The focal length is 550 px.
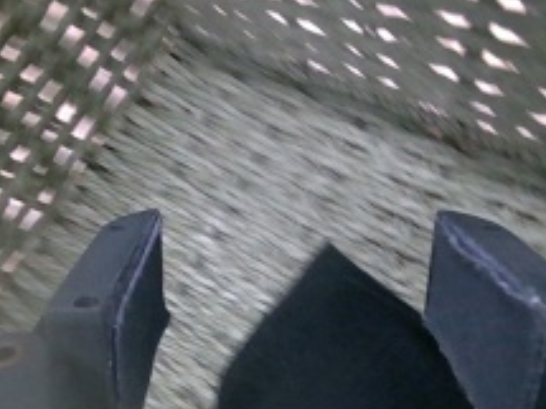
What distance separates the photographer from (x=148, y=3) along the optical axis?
0.185 m

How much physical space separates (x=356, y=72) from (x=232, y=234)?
64 millimetres

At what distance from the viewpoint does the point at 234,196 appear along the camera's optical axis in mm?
179

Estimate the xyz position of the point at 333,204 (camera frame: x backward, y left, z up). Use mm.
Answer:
(-172, -19, 0)

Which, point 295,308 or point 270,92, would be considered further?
point 270,92

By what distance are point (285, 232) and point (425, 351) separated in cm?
5.3

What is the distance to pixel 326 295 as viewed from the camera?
16.3cm

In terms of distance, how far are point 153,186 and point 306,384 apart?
0.082m

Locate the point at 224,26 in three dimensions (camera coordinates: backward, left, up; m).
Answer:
(-0.190, 0.017, 0.061)

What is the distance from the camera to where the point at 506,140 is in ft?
0.533

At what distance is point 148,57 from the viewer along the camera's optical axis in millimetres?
197

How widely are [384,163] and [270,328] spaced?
0.202 feet

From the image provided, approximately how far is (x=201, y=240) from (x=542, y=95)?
10.4 cm

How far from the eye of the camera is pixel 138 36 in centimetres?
18.8

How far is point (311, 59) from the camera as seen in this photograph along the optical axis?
0.182 metres

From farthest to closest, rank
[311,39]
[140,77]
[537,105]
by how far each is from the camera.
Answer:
[140,77], [311,39], [537,105]

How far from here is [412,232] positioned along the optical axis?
0.539ft

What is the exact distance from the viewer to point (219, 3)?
0.180 m

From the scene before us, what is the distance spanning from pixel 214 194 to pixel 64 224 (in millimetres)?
55

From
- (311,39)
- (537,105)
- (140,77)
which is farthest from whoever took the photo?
(140,77)

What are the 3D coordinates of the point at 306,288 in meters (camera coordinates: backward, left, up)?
(-0.165, -0.010, -0.025)

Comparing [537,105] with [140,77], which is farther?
[140,77]
